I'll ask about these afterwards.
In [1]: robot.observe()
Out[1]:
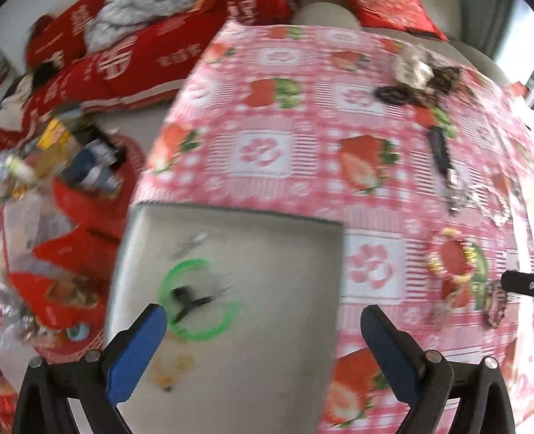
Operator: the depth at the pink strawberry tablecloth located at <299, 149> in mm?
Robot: Around 271 mm.
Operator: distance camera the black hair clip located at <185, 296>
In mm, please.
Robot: Around 198 mm.
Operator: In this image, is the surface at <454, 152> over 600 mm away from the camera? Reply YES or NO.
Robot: NO.
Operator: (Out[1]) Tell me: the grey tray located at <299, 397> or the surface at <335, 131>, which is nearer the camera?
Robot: The grey tray located at <299, 397>.
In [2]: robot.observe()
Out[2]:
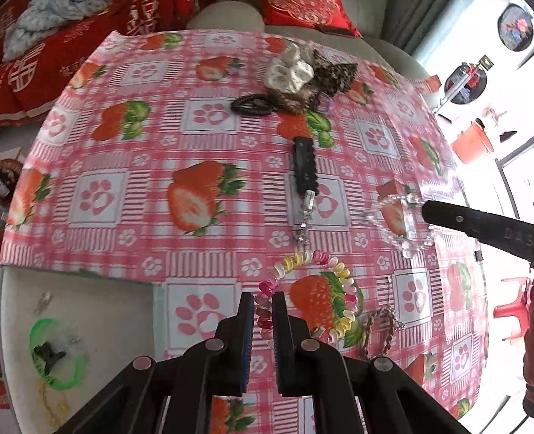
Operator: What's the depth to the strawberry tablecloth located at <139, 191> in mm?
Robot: Around 229 mm.
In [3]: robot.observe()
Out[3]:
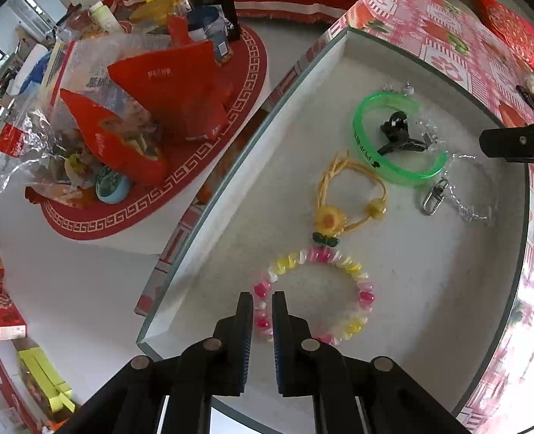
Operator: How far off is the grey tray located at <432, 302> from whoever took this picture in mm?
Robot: Around 123 mm.
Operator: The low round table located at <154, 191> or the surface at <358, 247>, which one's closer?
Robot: The surface at <358, 247>.
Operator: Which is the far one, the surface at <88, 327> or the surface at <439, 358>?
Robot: The surface at <88, 327>.
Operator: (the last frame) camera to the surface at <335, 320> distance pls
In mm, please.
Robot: Around 127 mm.
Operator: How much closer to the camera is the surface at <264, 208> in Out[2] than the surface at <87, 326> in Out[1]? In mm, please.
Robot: 137 mm.
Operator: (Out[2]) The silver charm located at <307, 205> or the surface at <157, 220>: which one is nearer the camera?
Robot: The surface at <157, 220>.
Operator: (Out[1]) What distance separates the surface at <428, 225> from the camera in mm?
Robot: Around 218 mm.
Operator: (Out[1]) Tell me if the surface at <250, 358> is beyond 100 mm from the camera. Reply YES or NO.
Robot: YES.
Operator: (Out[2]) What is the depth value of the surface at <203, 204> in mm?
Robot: Around 238 mm.
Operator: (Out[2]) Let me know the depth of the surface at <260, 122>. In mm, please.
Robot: Around 296 mm.
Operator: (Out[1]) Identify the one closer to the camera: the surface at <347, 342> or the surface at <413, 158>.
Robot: The surface at <347, 342>.
